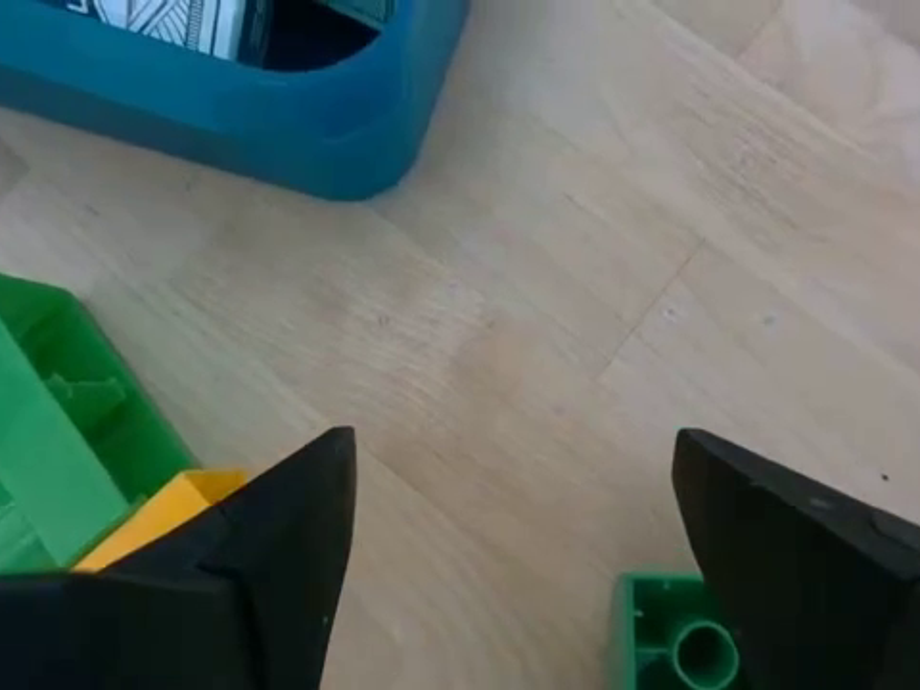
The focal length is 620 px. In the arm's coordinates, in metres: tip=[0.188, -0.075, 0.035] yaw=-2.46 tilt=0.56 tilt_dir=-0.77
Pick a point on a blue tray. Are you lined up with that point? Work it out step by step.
Blue tray: pixel (307, 131)
Where the gripper would land: (519, 460)
Gap right in the image ~ -0.036 m
Gap up in the image ~ 0.055 m
Image right, in the arm's axes = (cos(yaw), sin(yaw)) = (cos(-2.46), sin(-2.46)) = (-0.777, -0.630)
Image up, in the arm's axes = (-sin(yaw), cos(yaw)) = (0.630, -0.777)
Move = gap right * image right + gap up * image up = -0.036 * (-0.777, -0.630) + 0.055 * (0.630, -0.777) = (0.063, -0.020) m
Target = tip + move = (0.188, -0.075) + (0.063, -0.020) = (0.251, -0.095) m
Length of the move = sqrt(0.063**2 + (-0.020)**2) = 0.066 m
Lined up (within 0.02 m)? 0.066 >= 0.02, so no
